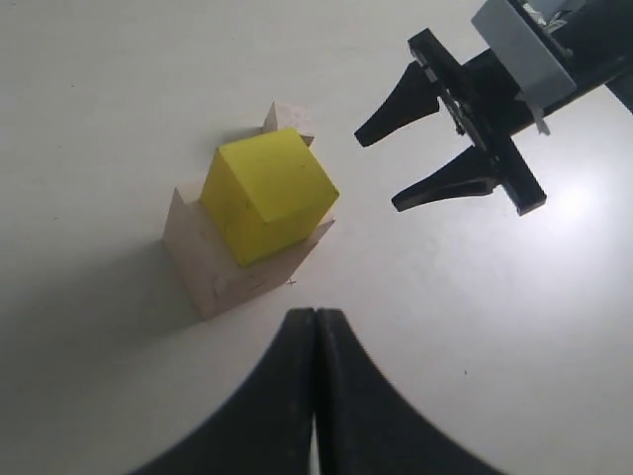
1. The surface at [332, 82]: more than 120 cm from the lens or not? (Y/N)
N
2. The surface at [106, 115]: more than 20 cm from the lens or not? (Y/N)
Y
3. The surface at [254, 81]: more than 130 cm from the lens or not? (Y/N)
N
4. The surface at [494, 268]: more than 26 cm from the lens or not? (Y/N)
Y
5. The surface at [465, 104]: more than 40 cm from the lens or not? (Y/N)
N
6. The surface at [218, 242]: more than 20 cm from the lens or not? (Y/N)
Y
